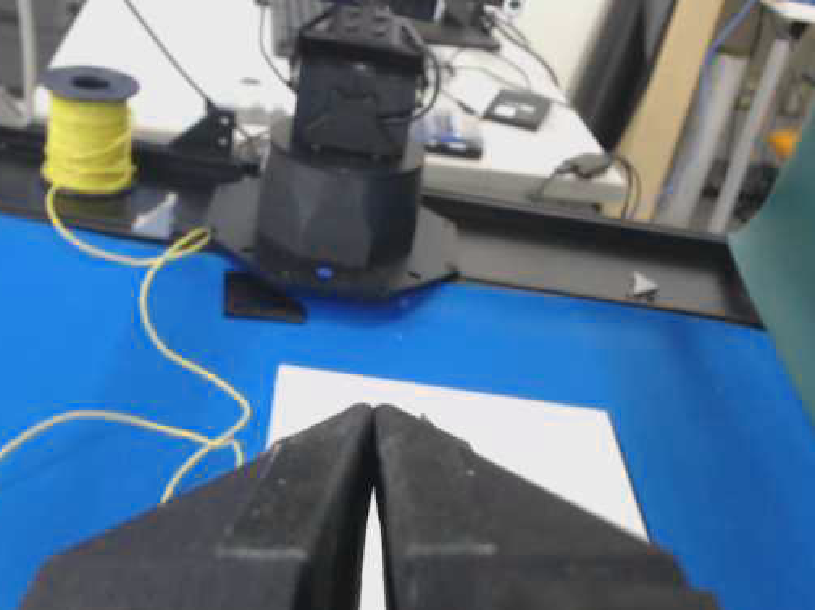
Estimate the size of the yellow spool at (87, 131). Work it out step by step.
Real size ~ 10.8 cm
Edge pixels: (85, 195), (90, 66)
Size in pixels = sqrt((90 - 85)**2 + (195 - 66)**2) = 129 px
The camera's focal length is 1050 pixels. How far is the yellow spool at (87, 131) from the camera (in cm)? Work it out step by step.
Distance from the camera = focal length * real size / size in pixels = 1050 * 10.8 / 129 = 87.9 cm
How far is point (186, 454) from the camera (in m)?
0.593
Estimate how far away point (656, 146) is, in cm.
233.6
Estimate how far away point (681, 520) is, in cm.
62.1
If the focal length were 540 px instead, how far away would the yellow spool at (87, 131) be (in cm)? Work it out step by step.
Distance from the camera = focal length * real size / size in pixels = 540 * 10.8 / 129 = 45.2 cm
